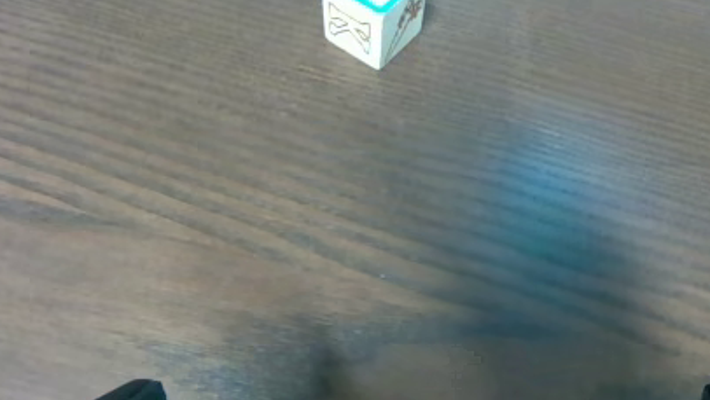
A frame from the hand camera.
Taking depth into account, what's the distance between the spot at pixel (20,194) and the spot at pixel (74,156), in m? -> Approx. 0.021 m
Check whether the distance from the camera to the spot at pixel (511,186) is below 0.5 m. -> Yep
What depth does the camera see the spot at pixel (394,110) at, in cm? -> Approx. 22.1 cm
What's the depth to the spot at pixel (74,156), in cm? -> Approx. 21.3 cm
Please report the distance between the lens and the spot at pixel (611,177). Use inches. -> Approx. 8.1 in
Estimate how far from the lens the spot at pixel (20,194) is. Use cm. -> Approx. 20.6 cm
